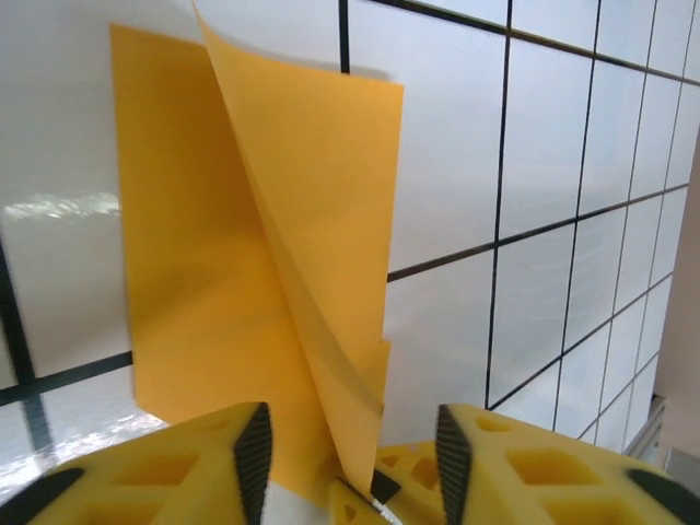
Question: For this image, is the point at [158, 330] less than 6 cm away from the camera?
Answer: nope

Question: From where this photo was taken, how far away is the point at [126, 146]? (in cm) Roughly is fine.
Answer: It's about 10 cm away.

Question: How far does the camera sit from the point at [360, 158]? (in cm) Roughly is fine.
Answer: Maybe 15 cm.

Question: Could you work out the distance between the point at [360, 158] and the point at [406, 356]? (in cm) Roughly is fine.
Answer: Just about 9 cm.

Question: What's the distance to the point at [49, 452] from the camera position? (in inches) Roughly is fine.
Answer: I'd say 4 in.

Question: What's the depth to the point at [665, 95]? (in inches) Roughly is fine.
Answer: The camera is 14 in from the point at [665, 95].

